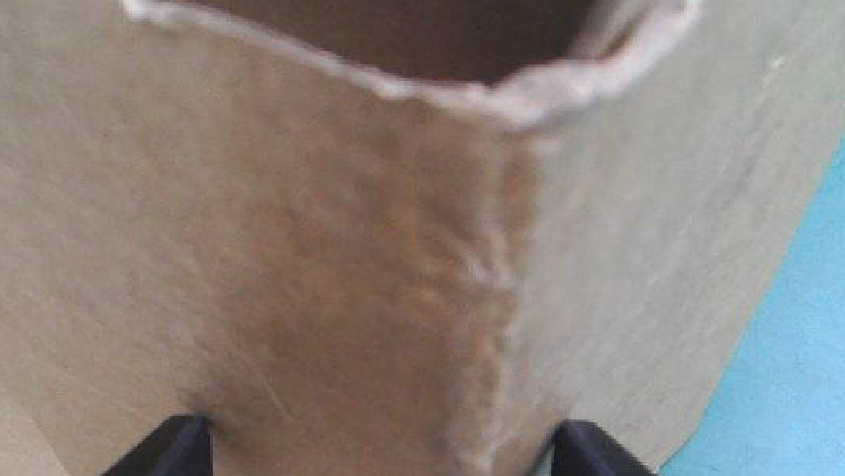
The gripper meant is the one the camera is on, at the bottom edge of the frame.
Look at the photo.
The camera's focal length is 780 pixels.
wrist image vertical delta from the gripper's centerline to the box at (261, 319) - up by 3.4 cm
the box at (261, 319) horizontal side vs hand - left
